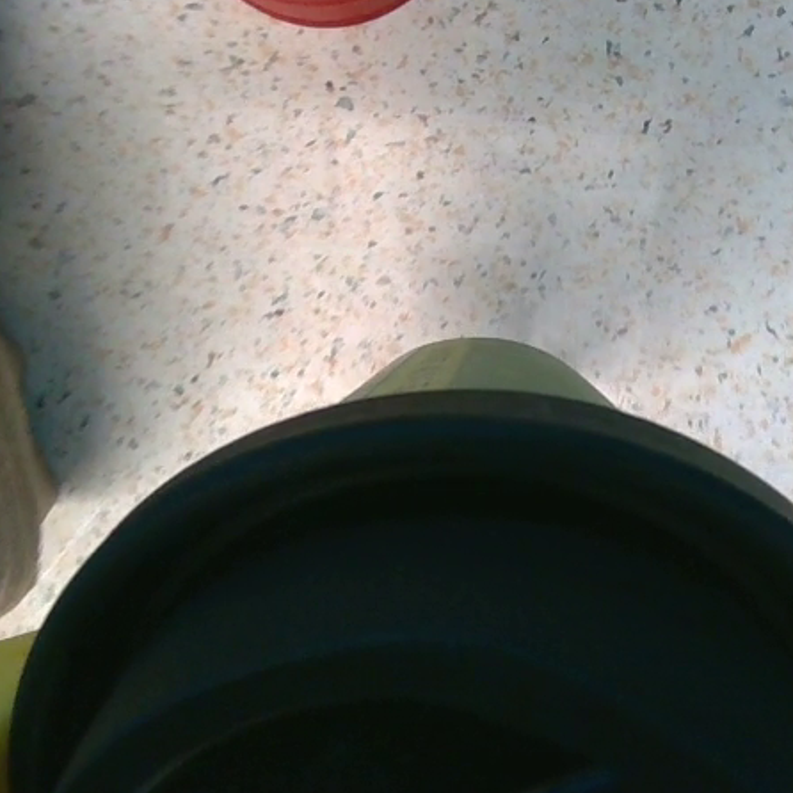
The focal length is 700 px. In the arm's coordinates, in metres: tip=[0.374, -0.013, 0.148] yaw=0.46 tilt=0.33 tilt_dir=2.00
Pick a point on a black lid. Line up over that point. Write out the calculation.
Black lid: at (464, 578)
Going straight down, the gripper lands at: (453, 437)
Offset right in the image ≈ -0.001 m
Offset up in the image ≈ 0.026 m (as if seen from straight overhead; perspective puts the point's pixel below the landing spot)
Image right, in the arm's axes = (cos(yaw), sin(yaw)) = (cos(0.46), sin(0.46)) = (0.896, 0.444)
Image up, in the arm's axes = (-sin(yaw), cos(yaw)) = (-0.444, 0.896)
Move = offset right × image right + offset up × image up = -0.001 × (0.896, 0.444) + 0.026 × (-0.444, 0.896) = (-0.012, 0.023) m
Goal = tip + move = (0.374, -0.013) + (-0.012, 0.023) = (0.362, 0.010) m
Length of the move = √((-0.012)² + 0.023²) = 0.026 m
Lined up to begin with (within 0.02 m)? 0.026 ≥ 0.02, so no
